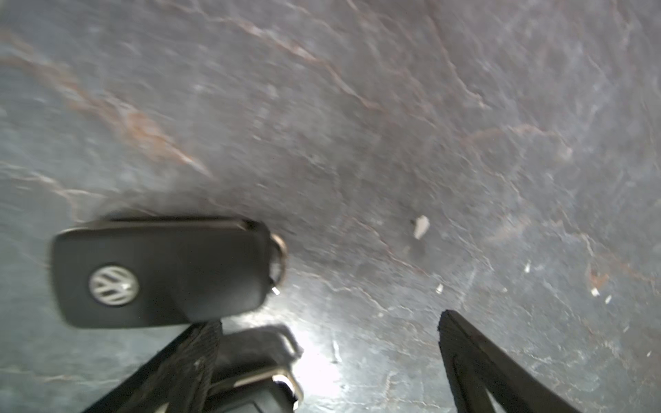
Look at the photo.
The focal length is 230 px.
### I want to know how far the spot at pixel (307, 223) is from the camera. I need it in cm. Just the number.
9.6

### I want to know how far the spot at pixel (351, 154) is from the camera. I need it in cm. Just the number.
9.4

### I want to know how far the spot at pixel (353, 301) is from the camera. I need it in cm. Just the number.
10.7

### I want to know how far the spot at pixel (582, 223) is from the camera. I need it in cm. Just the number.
12.7

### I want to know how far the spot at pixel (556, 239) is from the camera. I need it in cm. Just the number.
12.5

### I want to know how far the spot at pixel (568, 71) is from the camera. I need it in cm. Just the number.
10.7

